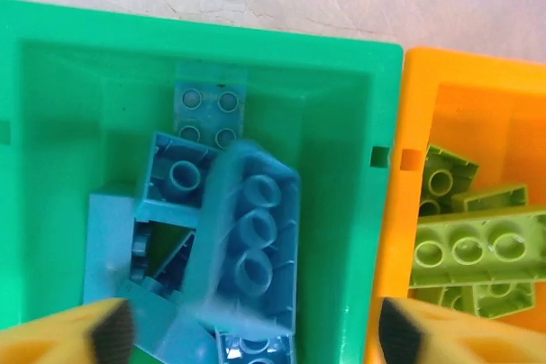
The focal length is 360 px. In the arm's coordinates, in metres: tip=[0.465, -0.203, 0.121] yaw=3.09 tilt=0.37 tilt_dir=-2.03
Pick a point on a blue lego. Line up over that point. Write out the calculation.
Blue lego: pixel (238, 287)
Going straight down, the gripper lands at: (242, 276)
Error right in the picture ~ -0.002 m
Error up in the picture ~ -0.004 m
Picture right, in the arm's axes = (cos(yaw), sin(yaw)) = (cos(3.09), sin(3.09)) = (-0.999, 0.052)
Picture up, in the arm's axes = (-sin(yaw), cos(yaw)) = (-0.052, -0.999)
Move = error right * picture right + error up * picture up = -0.002 * (-0.999, 0.052) + (-0.004) * (-0.052, -0.999) = (0.002, 0.004) m
Target = tip + move = (0.465, -0.203) + (0.002, 0.004) = (0.467, -0.199) m
Length of the move = sqrt(0.002**2 + 0.004**2) = 0.004 m
Lined up already (within 0.02 m)? 0.004 < 0.02, so yes
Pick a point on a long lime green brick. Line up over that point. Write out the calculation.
Long lime green brick: pixel (485, 247)
Going straight down, the gripper lands at: (242, 276)
Error right in the picture ~ 0.108 m
Error up in the picture ~ 0.000 m
Picture right, in the arm's axes = (cos(yaw), sin(yaw)) = (cos(3.09), sin(3.09)) = (-0.999, 0.052)
Picture up, in the arm's axes = (-sin(yaw), cos(yaw)) = (-0.052, -0.999)
Move = error right * picture right + error up * picture up = 0.108 * (-0.999, 0.052) + 0.000 * (-0.052, -0.999) = (-0.108, 0.006) m
Target = tip + move = (0.465, -0.203) + (-0.108, 0.006) = (0.357, -0.197) m
Length of the move = sqrt((-0.108)**2 + 0.006**2) = 0.108 m
Lined up already (within 0.02 m)? 0.108 >= 0.02, so no
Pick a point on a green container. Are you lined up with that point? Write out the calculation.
Green container: pixel (78, 82)
Going straight down, the gripper lands at: (242, 276)
Error right in the picture ~ -0.059 m
Error up in the picture ~ 0.069 m
Picture right, in the arm's axes = (cos(yaw), sin(yaw)) = (cos(3.09), sin(3.09)) = (-0.999, 0.052)
Picture up, in the arm's axes = (-sin(yaw), cos(yaw)) = (-0.052, -0.999)
Move = error right * picture right + error up * picture up = -0.059 * (-0.999, 0.052) + 0.069 * (-0.052, -0.999) = (0.055, -0.072) m
Target = tip + move = (0.465, -0.203) + (0.055, -0.072) = (0.520, -0.275) m
Length of the move = sqrt(0.055**2 + (-0.072)**2) = 0.091 m
Lined up (within 0.02 m)? 0.091 >= 0.02, so no
